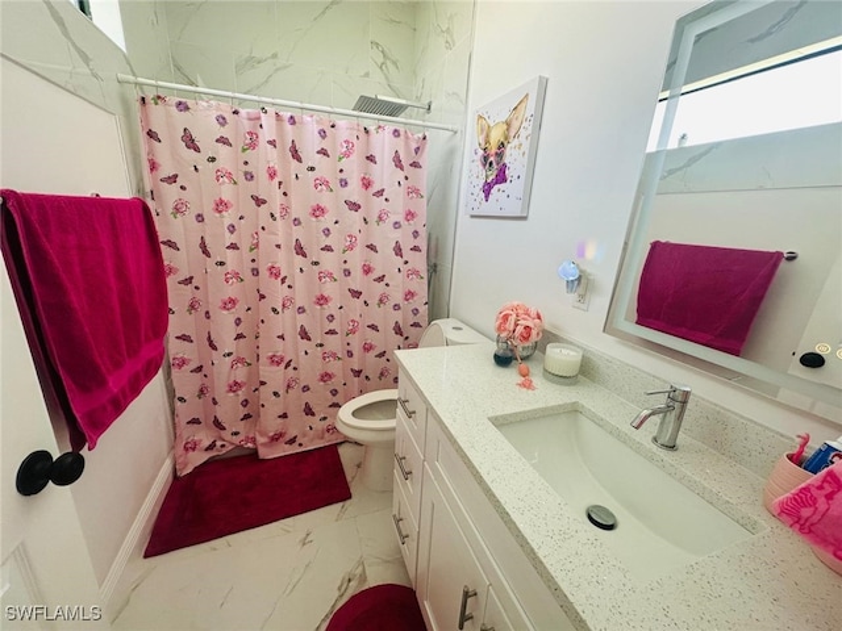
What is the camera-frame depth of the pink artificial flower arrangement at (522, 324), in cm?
111.2
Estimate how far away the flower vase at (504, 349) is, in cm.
114.0
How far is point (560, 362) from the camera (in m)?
1.021
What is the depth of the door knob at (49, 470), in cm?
51.0
